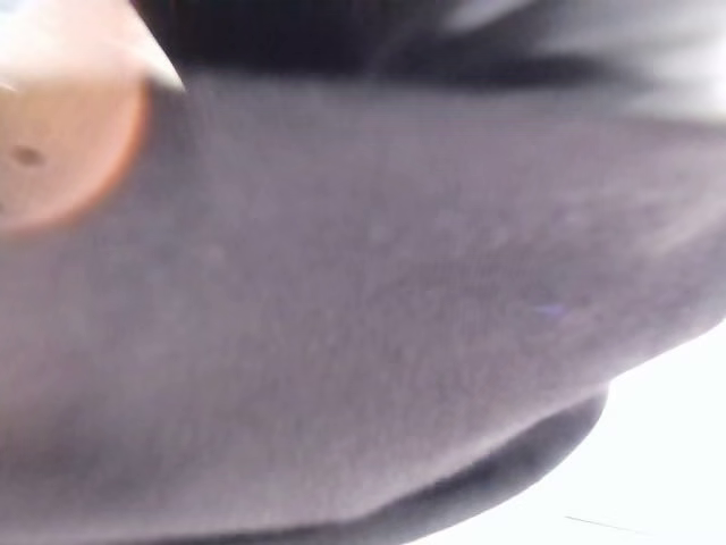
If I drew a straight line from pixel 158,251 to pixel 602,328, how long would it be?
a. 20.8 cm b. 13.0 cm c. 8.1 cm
b.
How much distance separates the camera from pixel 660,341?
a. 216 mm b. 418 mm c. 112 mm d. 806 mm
c.
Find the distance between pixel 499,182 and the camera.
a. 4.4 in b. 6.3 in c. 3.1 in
a.
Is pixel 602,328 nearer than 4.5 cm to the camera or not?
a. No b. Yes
a.
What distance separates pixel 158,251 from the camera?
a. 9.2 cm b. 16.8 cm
a.
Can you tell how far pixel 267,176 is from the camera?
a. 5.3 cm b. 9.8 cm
b.
